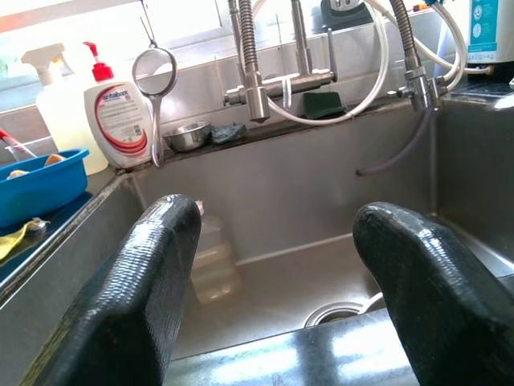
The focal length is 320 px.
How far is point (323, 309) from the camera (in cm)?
46.8
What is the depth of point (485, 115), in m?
0.434
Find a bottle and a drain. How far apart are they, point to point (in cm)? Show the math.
Bottle: at (118, 114), depth ≈ 49.6 cm
Drain: at (336, 311), depth ≈ 45.8 cm
Difference across the image ≈ 43.7 cm
Depth difference = 49.6 − 45.8 = 3.8 cm
Straight-line distance = √(difference across the image² + depth difference²) = √(43.7² + 3.8²) = 43.9 cm
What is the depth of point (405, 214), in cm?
8.1
